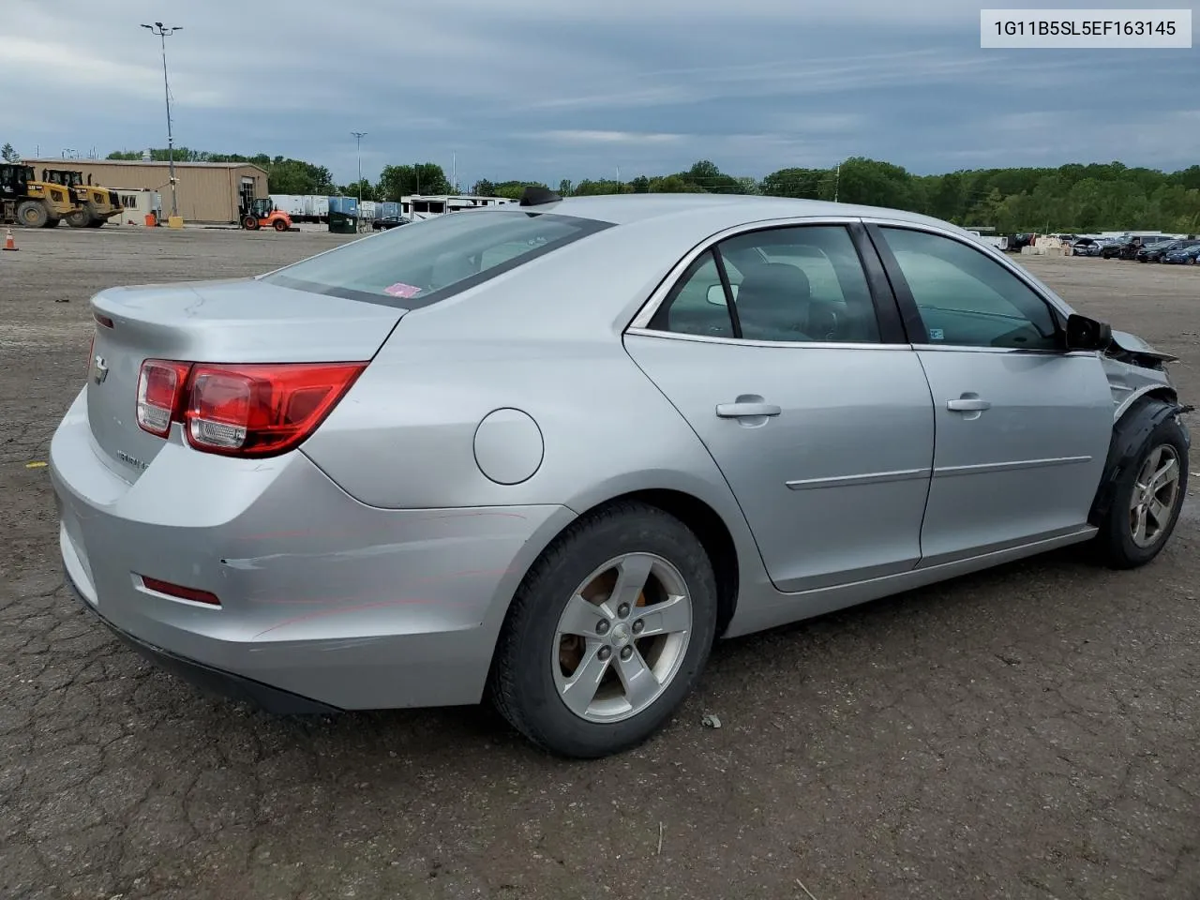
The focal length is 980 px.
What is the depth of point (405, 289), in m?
2.69
